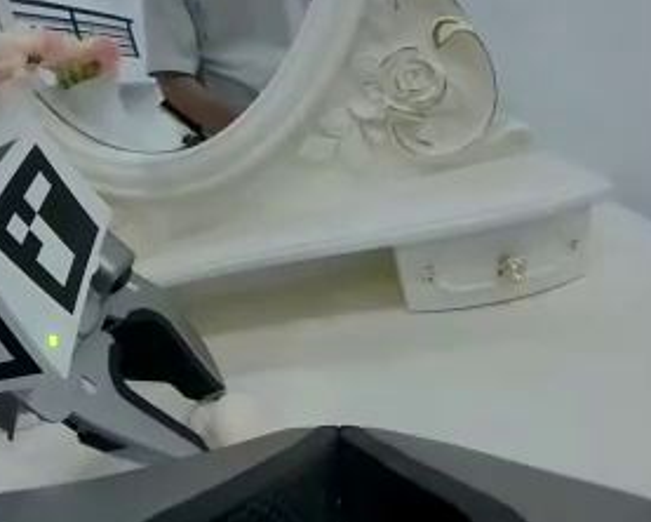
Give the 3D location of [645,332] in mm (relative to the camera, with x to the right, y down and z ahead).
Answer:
(224, 53, 195)

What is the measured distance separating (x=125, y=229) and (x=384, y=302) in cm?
33.6

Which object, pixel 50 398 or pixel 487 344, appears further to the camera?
pixel 487 344

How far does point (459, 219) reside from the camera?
0.804ft

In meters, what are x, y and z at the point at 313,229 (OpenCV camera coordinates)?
(-0.010, -0.027, 0.305)

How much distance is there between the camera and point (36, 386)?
0.406 ft

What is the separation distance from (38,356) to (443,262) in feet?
0.850

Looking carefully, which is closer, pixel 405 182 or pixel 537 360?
pixel 537 360

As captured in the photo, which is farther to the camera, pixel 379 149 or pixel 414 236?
pixel 379 149

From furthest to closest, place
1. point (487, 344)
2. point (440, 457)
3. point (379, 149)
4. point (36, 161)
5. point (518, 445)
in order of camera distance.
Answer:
1. point (379, 149)
2. point (487, 344)
3. point (518, 445)
4. point (36, 161)
5. point (440, 457)

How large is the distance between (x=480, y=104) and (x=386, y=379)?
0.888ft

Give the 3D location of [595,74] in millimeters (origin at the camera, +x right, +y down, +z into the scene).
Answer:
(299, -206, 303)

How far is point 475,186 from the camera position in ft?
0.949

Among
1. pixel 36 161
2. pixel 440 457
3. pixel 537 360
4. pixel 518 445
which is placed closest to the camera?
pixel 440 457

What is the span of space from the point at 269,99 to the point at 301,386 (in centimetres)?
26.9

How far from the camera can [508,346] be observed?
0.774 feet

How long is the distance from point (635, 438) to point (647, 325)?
0.333ft

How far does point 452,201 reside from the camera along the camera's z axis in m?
0.277

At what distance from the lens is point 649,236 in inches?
11.18

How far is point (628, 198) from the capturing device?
1.154 feet

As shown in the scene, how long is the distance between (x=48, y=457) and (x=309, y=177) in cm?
37.8

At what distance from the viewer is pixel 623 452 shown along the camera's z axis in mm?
138

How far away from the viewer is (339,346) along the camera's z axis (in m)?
0.297
